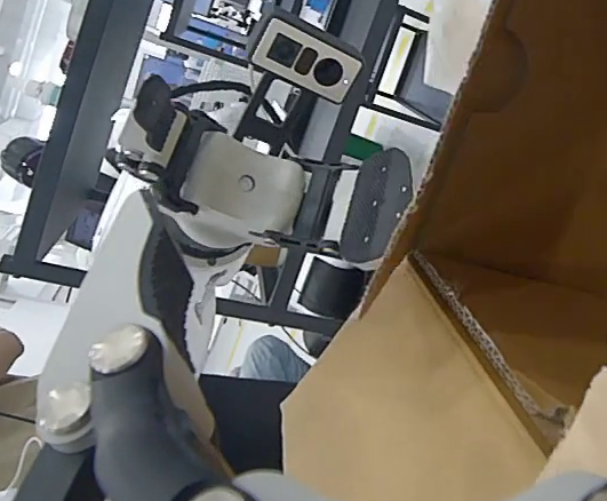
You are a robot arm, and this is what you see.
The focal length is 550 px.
The actual distance between the spot at (532, 293) and the spot at (486, 96) is close to 11.7cm.
The distance of the spot at (42, 480) from the spot at (112, 453) is about 1.4cm.
The spot at (532, 293) sits 31.1cm from the camera.
The camera is separated from the spot at (486, 96) by 28.9cm.
From the lens, the spot at (112, 453) is about 8.0cm away.
Of the pair the spot at (370, 219) and the spot at (42, 480), the one farther out is the spot at (370, 219).
The actual distance between the spot at (346, 174) and the spot at (79, 386) is close to 21.1cm.
Of the spot at (346, 174) and the spot at (79, 386), the lower depth value goes to the spot at (79, 386).
